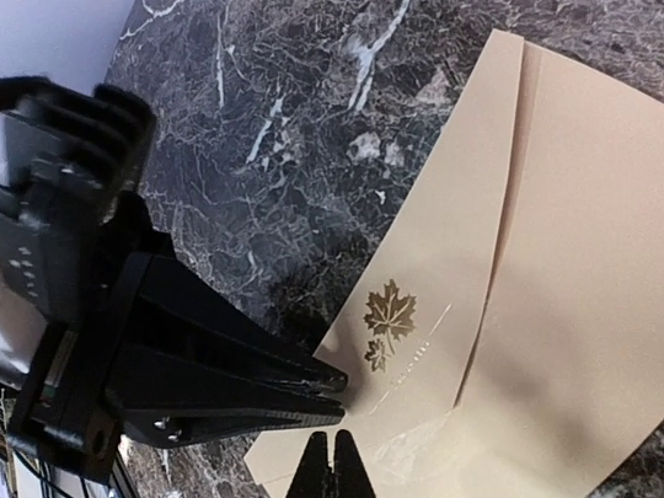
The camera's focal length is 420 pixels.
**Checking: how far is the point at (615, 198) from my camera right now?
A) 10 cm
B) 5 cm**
A)

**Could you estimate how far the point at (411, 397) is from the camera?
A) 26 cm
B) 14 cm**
B)

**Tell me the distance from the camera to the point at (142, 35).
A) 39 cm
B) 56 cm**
A)

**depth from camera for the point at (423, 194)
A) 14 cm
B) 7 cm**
A)

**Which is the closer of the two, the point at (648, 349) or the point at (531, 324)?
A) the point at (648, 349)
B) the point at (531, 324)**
A)

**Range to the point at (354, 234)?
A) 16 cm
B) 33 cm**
A)

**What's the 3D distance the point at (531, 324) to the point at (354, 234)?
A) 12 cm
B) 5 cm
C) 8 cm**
C)

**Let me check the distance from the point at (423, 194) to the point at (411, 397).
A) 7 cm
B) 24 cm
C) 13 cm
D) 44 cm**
A)

